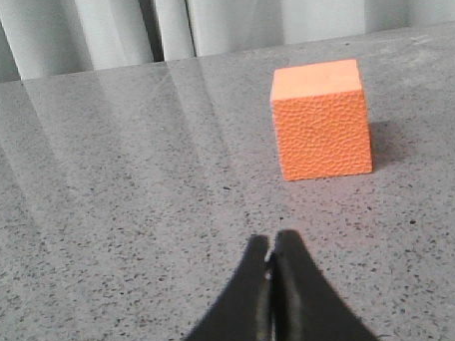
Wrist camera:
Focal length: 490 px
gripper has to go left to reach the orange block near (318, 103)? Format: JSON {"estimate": false}
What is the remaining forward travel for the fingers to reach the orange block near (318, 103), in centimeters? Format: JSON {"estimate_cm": 19.4}
